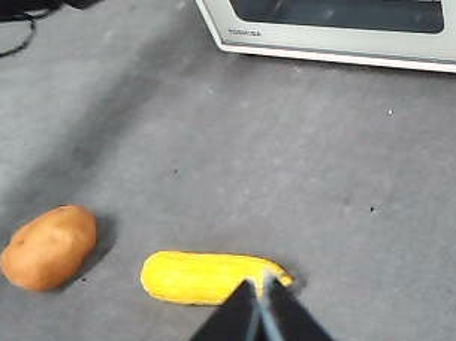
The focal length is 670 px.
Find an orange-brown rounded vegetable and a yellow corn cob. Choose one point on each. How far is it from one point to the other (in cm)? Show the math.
Orange-brown rounded vegetable: pixel (47, 250), depth: about 60.8 cm
Yellow corn cob: pixel (189, 278), depth: about 55.3 cm
Difference in the image plane: about 13.5 cm
Depth difference = 60.8 - 55.3 = 5.5 cm
Straight-line distance = sqrt(difference in the image plane^2 + depth difference^2) = sqrt(13.5^2 + 5.5^2) = 14.6 cm
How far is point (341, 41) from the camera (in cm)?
66.3
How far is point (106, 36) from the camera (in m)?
0.874
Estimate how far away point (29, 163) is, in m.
0.762
